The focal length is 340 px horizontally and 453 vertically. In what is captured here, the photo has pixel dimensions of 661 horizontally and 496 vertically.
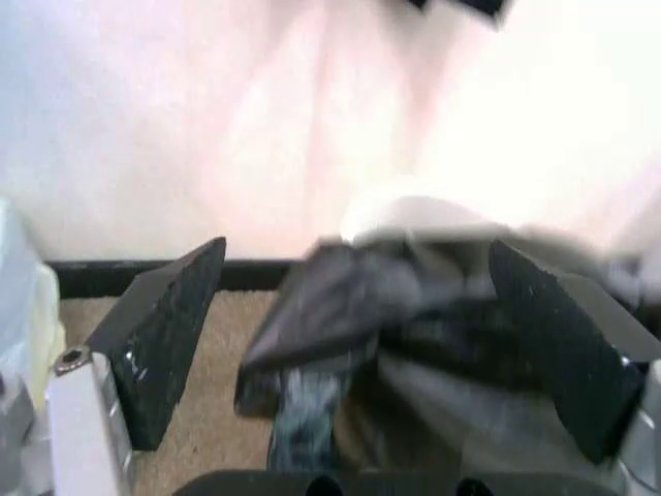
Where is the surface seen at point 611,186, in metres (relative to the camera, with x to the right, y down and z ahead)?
(0.634, -0.104, 0.746)

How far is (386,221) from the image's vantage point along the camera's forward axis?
1.206ft

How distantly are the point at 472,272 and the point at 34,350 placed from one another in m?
0.412

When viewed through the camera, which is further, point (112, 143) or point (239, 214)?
point (239, 214)

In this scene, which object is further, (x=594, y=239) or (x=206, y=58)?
(x=594, y=239)

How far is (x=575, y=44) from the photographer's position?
537 millimetres

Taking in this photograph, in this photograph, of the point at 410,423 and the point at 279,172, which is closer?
the point at 410,423

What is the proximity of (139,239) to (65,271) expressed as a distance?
109 mm

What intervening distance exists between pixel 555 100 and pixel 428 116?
248 mm

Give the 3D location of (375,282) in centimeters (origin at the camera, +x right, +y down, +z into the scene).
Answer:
(3.1, 1.7, 22.1)

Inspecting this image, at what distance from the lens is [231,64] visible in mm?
415

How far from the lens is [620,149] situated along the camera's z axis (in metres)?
0.690

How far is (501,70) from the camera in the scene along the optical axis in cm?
52.3

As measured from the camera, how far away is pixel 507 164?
2.051ft

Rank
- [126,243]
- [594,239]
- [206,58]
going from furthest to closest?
1. [594,239]
2. [126,243]
3. [206,58]

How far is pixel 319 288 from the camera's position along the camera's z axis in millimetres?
227

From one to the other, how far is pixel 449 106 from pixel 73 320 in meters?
0.616

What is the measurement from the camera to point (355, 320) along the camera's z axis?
217 mm

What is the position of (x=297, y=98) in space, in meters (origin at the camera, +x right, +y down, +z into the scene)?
(-0.042, -0.154, 0.459)

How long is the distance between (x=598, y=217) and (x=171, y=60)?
0.922 meters

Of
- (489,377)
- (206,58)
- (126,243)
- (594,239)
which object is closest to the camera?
(489,377)

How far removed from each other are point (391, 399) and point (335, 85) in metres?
0.346

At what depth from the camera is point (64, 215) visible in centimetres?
45.2
